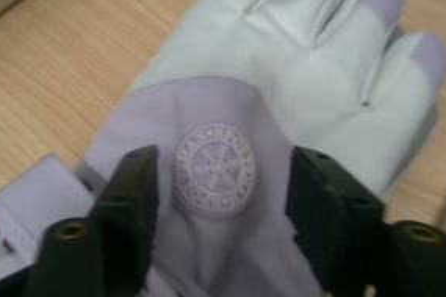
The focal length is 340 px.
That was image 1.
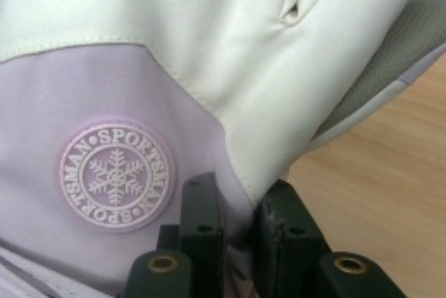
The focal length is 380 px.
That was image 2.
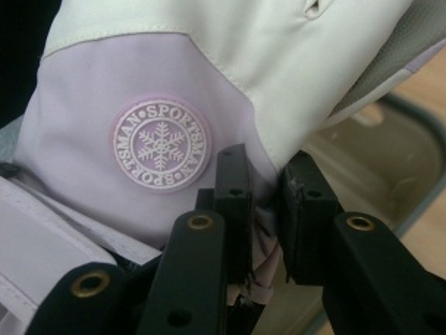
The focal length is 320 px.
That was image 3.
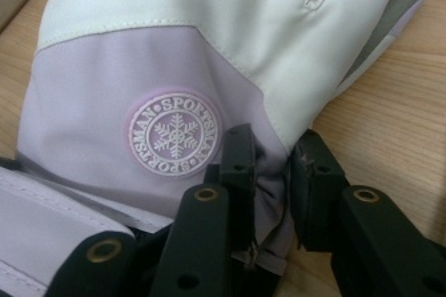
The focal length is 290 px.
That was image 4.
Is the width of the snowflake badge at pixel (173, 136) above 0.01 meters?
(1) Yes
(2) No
1
